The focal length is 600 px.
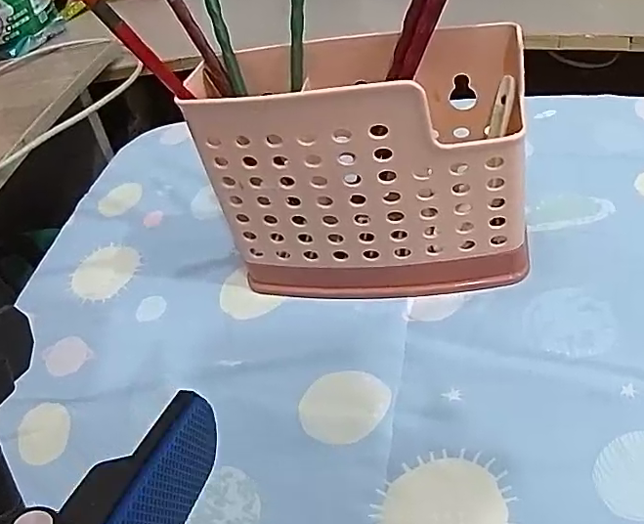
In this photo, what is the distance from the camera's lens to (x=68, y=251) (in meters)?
0.493

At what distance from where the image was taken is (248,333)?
38.3cm

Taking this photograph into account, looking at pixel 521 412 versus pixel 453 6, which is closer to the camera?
pixel 521 412

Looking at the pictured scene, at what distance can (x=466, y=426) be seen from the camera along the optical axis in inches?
11.77

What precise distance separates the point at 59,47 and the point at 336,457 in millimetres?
618

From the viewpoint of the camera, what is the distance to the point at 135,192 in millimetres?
533

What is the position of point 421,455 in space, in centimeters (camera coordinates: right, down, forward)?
(4.8, 9.9, 29.5)

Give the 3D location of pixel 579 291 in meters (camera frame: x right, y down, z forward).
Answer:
(0.153, 0.019, 0.341)

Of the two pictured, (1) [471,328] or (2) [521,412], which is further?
(1) [471,328]

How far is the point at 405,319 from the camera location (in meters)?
0.360

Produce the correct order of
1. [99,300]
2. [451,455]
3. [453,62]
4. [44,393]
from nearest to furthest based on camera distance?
[451,455] → [453,62] → [44,393] → [99,300]

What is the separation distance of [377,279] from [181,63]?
0.398m

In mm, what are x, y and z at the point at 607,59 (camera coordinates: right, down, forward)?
(289, -211, 551)

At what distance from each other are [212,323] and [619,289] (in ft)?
0.851

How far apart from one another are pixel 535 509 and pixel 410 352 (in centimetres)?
11.7

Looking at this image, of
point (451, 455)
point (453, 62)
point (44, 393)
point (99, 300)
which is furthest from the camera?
point (99, 300)

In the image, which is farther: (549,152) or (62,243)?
(62,243)

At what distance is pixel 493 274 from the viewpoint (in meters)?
0.360

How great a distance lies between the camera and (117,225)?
501mm

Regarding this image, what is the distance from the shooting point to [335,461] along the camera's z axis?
0.306 meters

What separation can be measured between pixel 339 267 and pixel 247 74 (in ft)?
0.429

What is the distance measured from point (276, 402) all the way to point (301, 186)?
0.123 meters

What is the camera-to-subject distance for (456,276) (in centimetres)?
36.3
